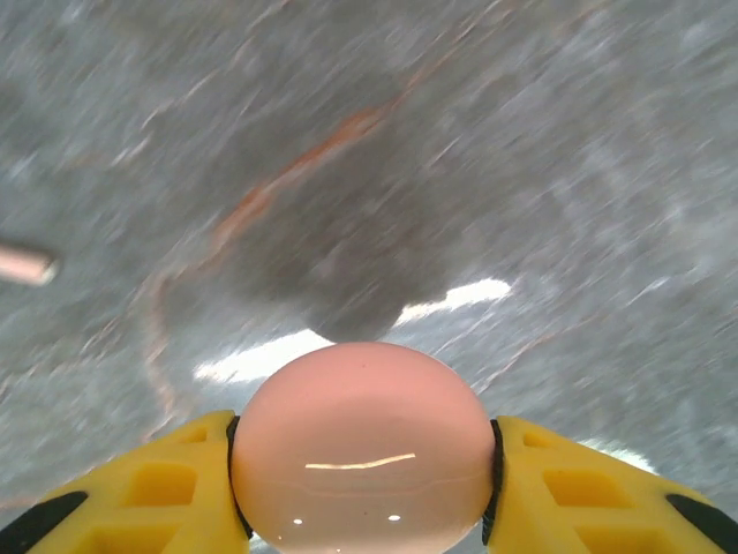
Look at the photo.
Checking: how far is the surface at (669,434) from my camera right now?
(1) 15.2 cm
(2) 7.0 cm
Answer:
1
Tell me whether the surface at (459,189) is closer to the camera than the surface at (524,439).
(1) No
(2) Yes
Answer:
1
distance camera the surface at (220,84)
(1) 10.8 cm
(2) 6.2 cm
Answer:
1
